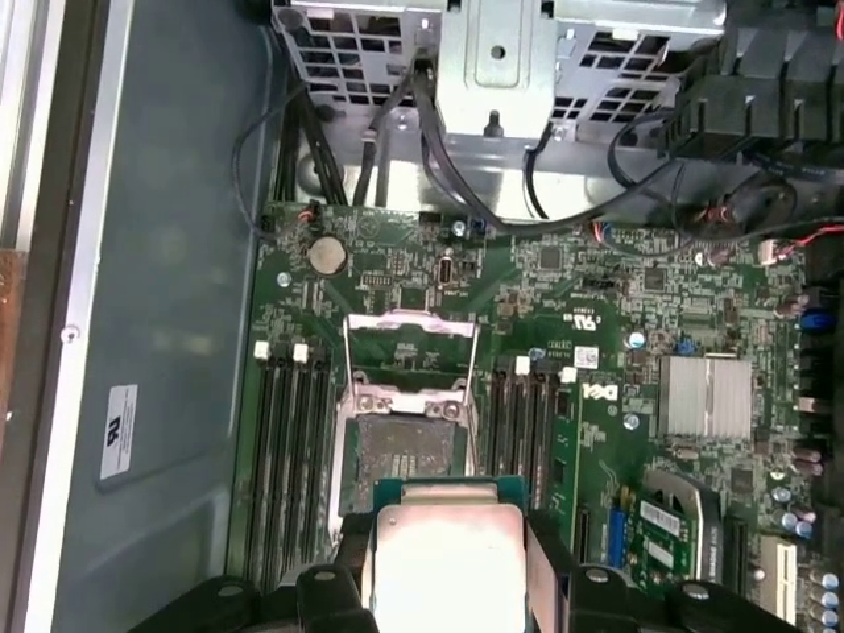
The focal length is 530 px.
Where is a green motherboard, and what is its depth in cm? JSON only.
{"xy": [582, 356], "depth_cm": 28.4}
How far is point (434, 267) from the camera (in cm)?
29.0
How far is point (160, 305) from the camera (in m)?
0.194
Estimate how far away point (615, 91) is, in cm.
26.9
